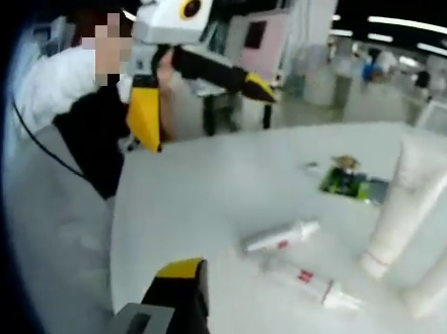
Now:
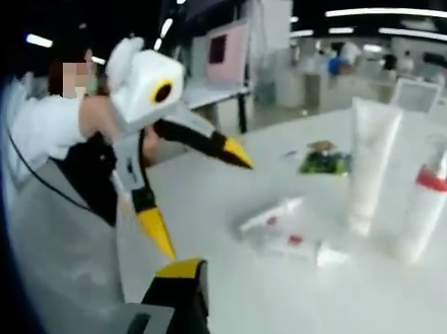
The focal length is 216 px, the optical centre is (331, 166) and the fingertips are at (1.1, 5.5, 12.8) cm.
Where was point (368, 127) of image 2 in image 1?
[412, 173]
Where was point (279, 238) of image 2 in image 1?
[289, 267]
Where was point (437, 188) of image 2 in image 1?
out of view
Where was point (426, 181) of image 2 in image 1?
out of view
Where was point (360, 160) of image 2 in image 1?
[395, 204]
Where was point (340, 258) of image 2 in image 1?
[351, 303]
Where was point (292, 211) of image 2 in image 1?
[306, 237]
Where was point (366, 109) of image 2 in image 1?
[414, 153]
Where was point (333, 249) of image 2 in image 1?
[345, 292]
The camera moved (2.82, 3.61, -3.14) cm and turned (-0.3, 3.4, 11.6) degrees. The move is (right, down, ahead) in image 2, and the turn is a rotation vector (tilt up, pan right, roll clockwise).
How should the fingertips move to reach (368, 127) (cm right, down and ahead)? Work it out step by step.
In image 1: (412, 173)
Lens distortion: too large to triangulate
Estimated depth ≈ 23.9 cm
Right of the camera ≈ 4.2 cm
Down from the camera ≈ -4.5 cm
From the fingertips = (right, down, depth) − fingertips = (4.2, -4.5, 23.9) − (1.1, 5.5, 12.8) = (3.1, -10.0, 11.1) cm
Between the fingers? no
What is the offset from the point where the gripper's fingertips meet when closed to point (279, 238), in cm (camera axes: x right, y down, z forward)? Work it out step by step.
In image 1: (289, 267)
Lens distortion: too large to triangulate
Estimated depth ≈ 25.4 cm
Right of the camera ≈ -6.6 cm
Down from the camera ≈ 9.0 cm
From the fingertips = (right, down, depth) − fingertips = (-6.6, 9.0, 25.4) − (1.1, 5.5, 12.8) = (-7.7, 3.5, 12.6) cm
Between the fingers? no
